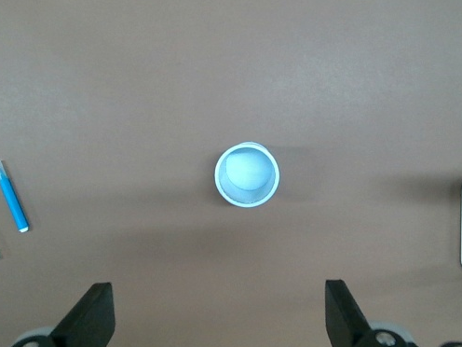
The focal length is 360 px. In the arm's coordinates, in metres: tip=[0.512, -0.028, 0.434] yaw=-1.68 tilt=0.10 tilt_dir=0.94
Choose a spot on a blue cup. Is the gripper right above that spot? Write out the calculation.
Blue cup: at (246, 175)
Going straight down, the gripper lands at: (258, 177)
Error right in the picture ≈ -0.019 m
Error up in the picture ≈ 0.003 m
Picture right, in the arm's axes = (cos(yaw), sin(yaw)) = (cos(-1.68), sin(-1.68)) = (-0.109, -0.994)
Picture up, in the arm's axes = (-sin(yaw), cos(yaw)) = (0.994, -0.109)
Move = error right * picture right + error up * picture up = -0.019 * (-0.109, -0.994) + 0.003 * (0.994, -0.109) = (0.005, 0.019) m
Goal = tip + move = (0.512, -0.028) + (0.005, 0.019) = (0.517, -0.009) m
Distance to move = sqrt(0.005^2 + 0.019^2) = 0.01965 m
Lined up (within 0.02 m)? 0.01965 < 0.02, so yes
